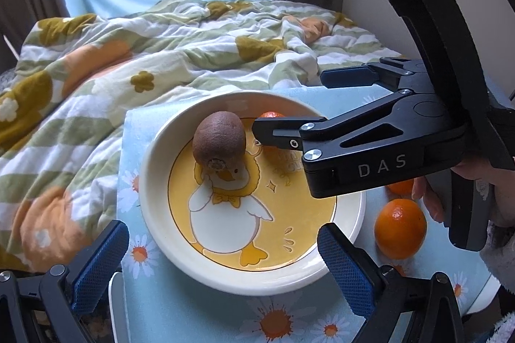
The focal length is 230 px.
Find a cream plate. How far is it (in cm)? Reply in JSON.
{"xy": [240, 231], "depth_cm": 18.4}
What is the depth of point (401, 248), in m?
0.137
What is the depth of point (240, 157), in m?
0.205
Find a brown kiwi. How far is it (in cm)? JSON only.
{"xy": [218, 145], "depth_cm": 19.3}
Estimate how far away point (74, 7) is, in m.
0.872
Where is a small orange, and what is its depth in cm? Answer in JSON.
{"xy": [400, 224], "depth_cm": 14.1}
